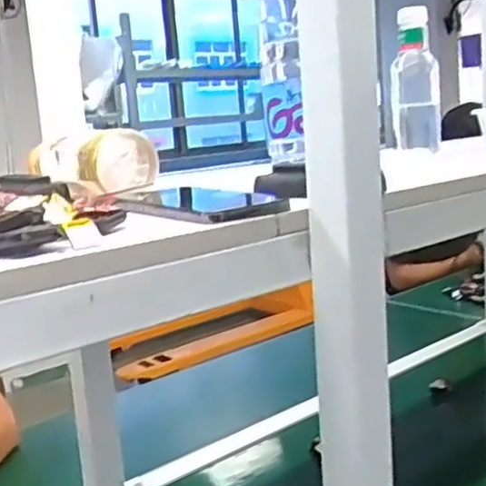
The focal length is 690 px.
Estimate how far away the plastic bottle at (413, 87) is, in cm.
97.0
